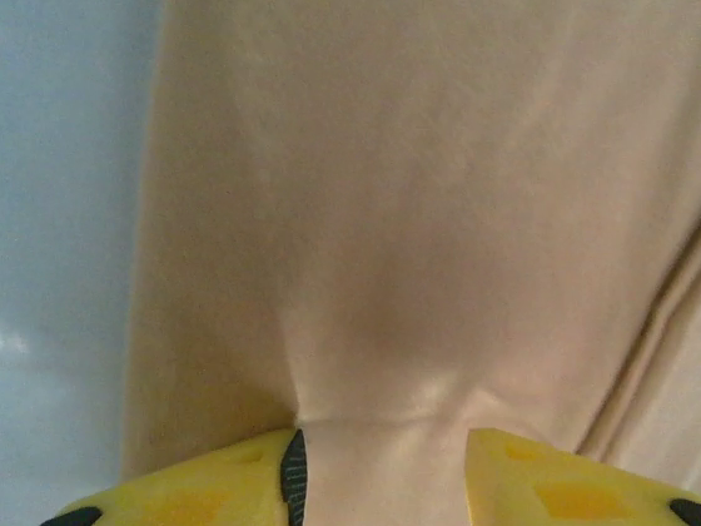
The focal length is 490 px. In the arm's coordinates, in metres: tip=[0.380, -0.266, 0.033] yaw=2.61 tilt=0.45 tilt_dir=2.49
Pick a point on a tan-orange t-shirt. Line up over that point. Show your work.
Tan-orange t-shirt: pixel (413, 195)
Spot straight below the gripper: (365, 421)
Offset right in the image ~ 0.010 m
Offset up in the image ~ 0.046 m
Image right, in the arm's axes = (cos(yaw), sin(yaw)) = (cos(2.61), sin(2.61)) = (-0.862, 0.507)
Image up, in the arm's axes = (-sin(yaw), cos(yaw)) = (-0.507, -0.862)
Move = offset right * image right + offset up * image up = 0.010 * (-0.862, 0.507) + 0.046 * (-0.507, -0.862) = (-0.032, -0.035) m
Goal = tip + move = (0.380, -0.266) + (-0.032, -0.035) = (0.348, -0.301) m
Distance to move = sqrt((-0.032)**2 + (-0.035)**2) = 0.047 m
Lined up before the move (within 0.02 m)? 0.047 >= 0.02, so no
